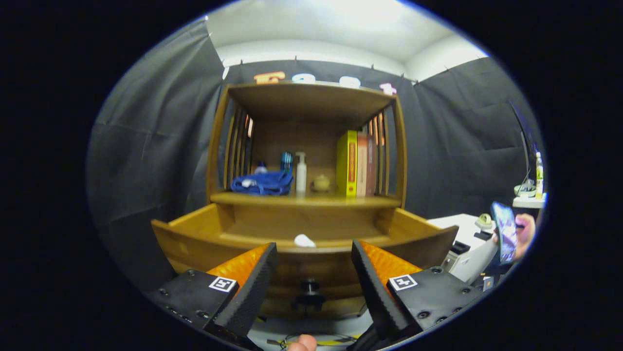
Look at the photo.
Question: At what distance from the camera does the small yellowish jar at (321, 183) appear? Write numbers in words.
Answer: Sixty-seven centimetres

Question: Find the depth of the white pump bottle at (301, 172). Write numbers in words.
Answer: Seventy centimetres

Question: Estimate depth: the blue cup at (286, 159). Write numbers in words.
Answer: Sixty-eight centimetres

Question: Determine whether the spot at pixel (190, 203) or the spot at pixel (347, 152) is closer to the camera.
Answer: The spot at pixel (347, 152)

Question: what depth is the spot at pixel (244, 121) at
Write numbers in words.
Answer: Fifty-seven centimetres

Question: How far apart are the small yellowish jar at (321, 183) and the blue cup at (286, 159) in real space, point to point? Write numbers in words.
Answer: Nineteen centimetres

